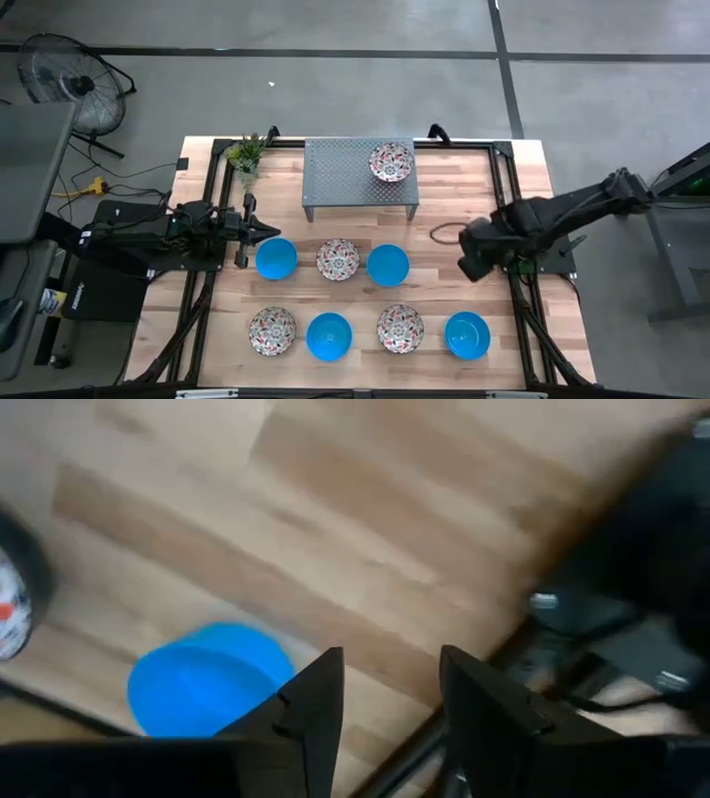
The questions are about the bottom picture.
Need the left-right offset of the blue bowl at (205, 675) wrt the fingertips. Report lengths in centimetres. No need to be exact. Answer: left 12
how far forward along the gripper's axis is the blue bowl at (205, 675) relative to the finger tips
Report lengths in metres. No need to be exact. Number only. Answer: 0.13
